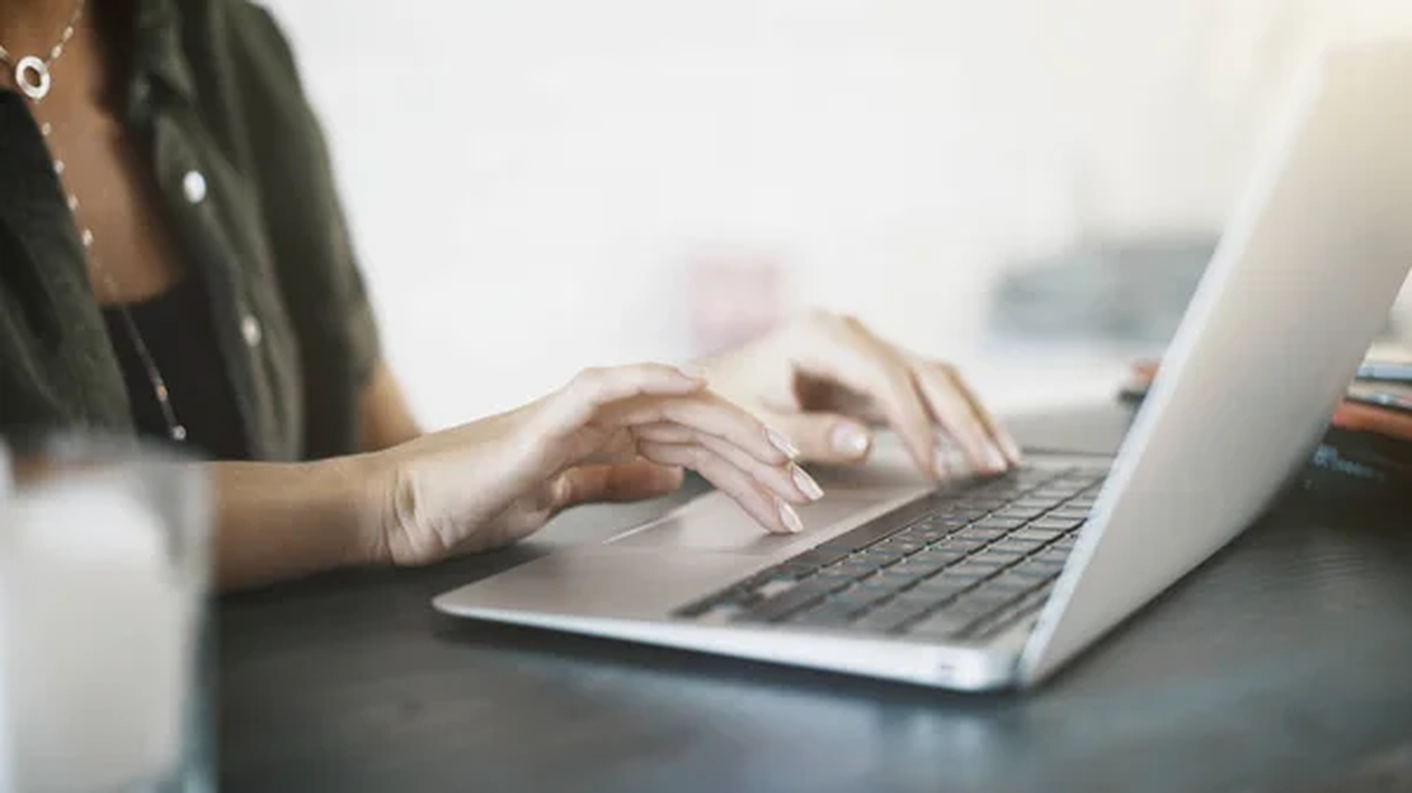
Query: How far back from the lens is the laptop keyboard (millimeters)? Format: JSON
Result: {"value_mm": 1059}
